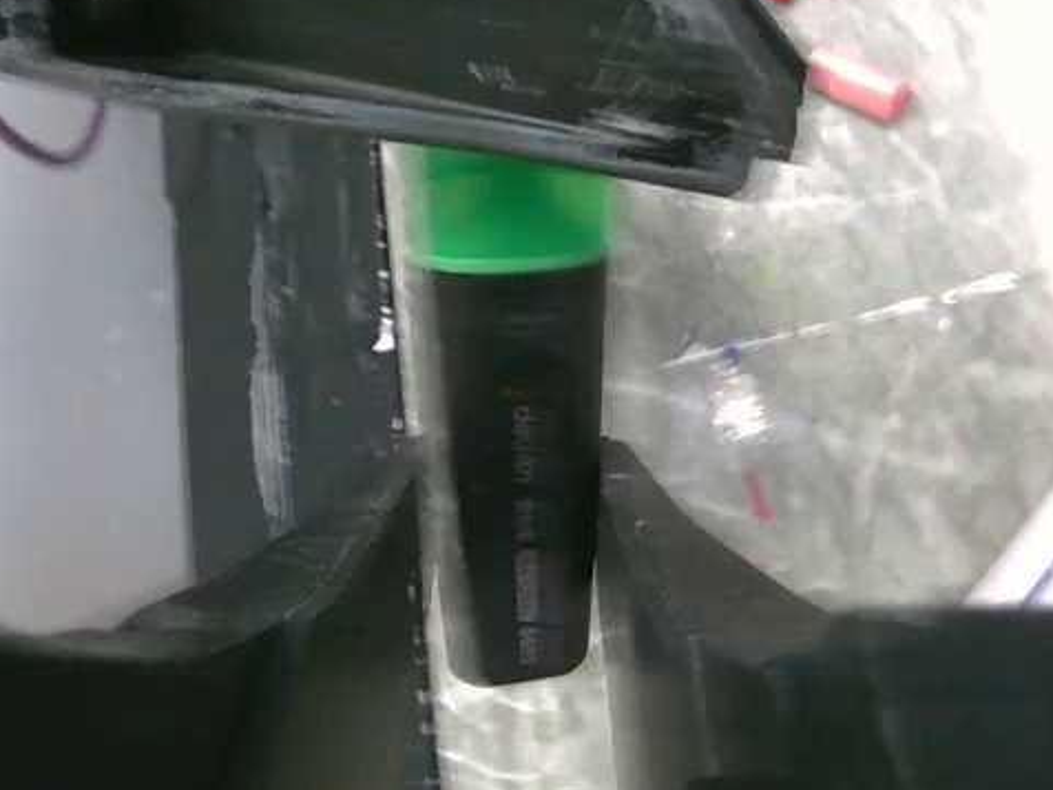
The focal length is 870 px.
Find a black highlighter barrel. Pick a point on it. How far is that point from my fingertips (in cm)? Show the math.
Where the fingertips would meet: at (514, 459), depth ≈ 14.9 cm
Black highlighter barrel: at (512, 492), depth ≈ 12.4 cm
Forward = object depth - fingertip depth = 12.4 - 14.9 = -2.5 cm
Right of the fingertips ≈ 0.1 cm
Down from the fingertips ≈ 0.1 cm
Straight-line distance = √(forward² + right² + down²) = √((-2.5)² + 0.1² + 0.1²) = 2.5 cm
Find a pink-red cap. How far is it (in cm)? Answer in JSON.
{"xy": [859, 85], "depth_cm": 26.7}
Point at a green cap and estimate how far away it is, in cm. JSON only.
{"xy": [512, 202], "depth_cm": 10.8}
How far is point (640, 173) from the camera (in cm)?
9.3
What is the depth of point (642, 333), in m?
0.295
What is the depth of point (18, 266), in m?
0.473
